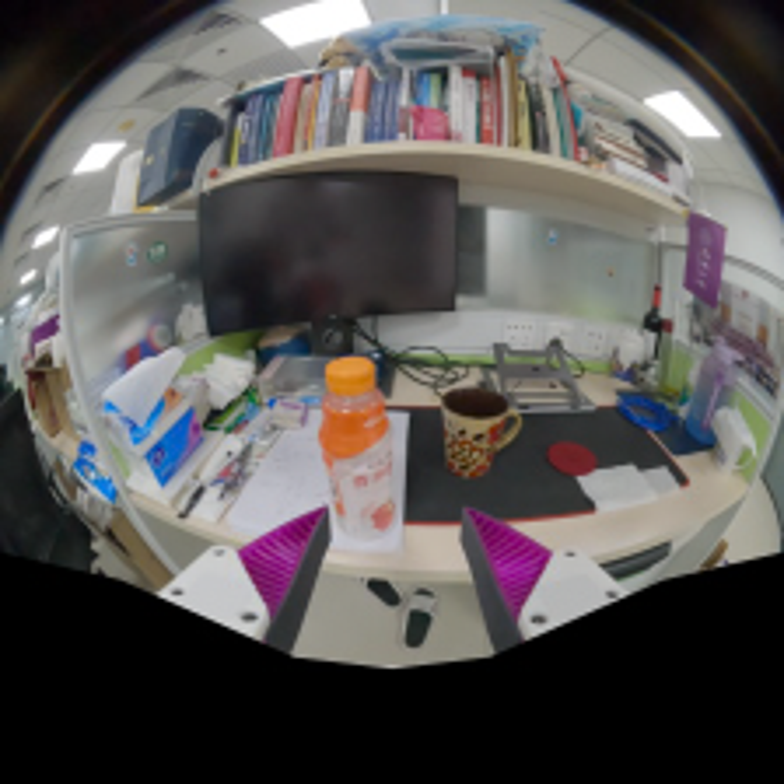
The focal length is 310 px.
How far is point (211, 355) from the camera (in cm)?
58.7
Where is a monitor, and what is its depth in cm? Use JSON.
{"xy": [330, 253], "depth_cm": 56.8}
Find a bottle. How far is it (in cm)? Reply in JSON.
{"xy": [358, 456], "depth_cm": 24.4}
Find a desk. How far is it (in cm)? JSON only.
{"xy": [596, 526], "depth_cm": 28.7}
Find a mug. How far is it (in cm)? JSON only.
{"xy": [481, 428], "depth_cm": 35.2}
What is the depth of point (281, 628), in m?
0.062
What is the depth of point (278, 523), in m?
0.322
